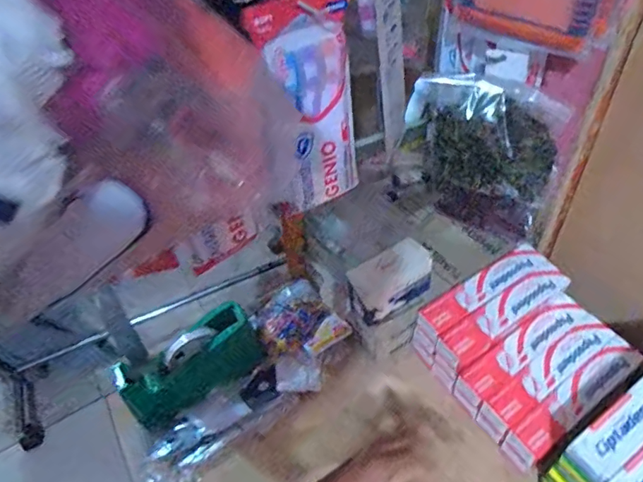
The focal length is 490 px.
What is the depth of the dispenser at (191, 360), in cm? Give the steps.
Edges: (127, 408), (256, 328)
Actual size ~ 21.6 cm
Size in the image = sqrt((256 - 127)**2 + (408 - 328)**2) = 152 px
Depth = focal length * actual size / size in the image = 490 * 21.6 / 152 = 69.6 cm
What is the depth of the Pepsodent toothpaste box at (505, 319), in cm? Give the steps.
Edges: (436, 366), (559, 272)
Actual size ~ 22.4 cm
Size in the image = sqrt((559 - 436)**2 + (366 - 272)**2) = 155 px
Depth = focal length * actual size / size in the image = 490 * 22.4 / 155 = 70.8 cm
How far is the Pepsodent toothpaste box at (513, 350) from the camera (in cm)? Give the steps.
Edges: (458, 401), (577, 304)
Actual size ~ 22.1 cm
Size in the image = sqrt((577 - 458)**2 + (401 - 304)**2) = 154 px
Depth = focal length * actual size / size in the image = 490 * 22.1 / 154 = 70.3 cm
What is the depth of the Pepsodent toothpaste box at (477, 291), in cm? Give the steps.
Edges: (418, 333), (543, 255)
Actual size ~ 22.0 cm
Size in the image = sqrt((543 - 418)**2 + (333 - 255)**2) = 147 px
Depth = focal length * actual size / size in the image = 490 * 22.0 / 147 = 73.3 cm
